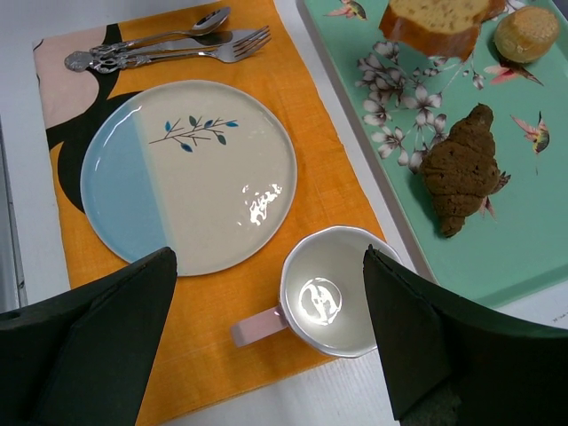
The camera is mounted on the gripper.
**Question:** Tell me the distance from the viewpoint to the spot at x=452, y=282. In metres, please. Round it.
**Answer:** The spot at x=452, y=282 sits about 0.33 m away.

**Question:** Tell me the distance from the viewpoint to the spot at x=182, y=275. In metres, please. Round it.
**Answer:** The spot at x=182, y=275 sits about 0.31 m away.

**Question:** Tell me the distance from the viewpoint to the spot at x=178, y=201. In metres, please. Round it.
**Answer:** The spot at x=178, y=201 sits about 0.34 m away.

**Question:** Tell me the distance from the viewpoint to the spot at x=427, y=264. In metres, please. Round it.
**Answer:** The spot at x=427, y=264 sits about 0.33 m away.

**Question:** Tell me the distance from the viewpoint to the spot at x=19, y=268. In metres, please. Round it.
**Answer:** The spot at x=19, y=268 sits about 0.32 m away.

